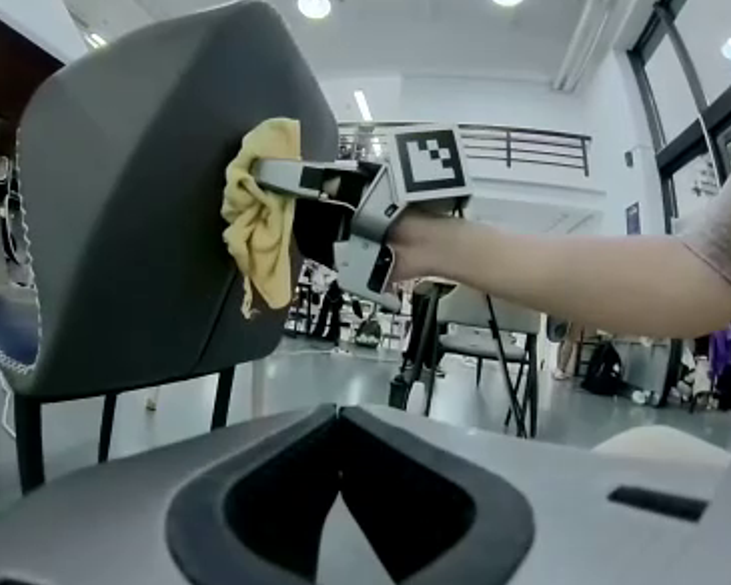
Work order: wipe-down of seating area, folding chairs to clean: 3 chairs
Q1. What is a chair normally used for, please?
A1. Sitting on

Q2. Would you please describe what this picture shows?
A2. A person's arm with a hand-held gripper bearing a black-and-white square marker presses a yellow cloth against a dark grey surface, in a bright indoor space with chairs, a railing and large windows behind.

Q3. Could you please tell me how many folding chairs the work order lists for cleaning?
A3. 3 chairs

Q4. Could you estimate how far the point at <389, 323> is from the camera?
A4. It's about 5.58 m away.

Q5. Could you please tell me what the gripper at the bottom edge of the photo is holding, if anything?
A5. The gripper at the bottom edge isn't holding anything.

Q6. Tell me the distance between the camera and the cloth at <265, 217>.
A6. Somewhere near 0.27 m.

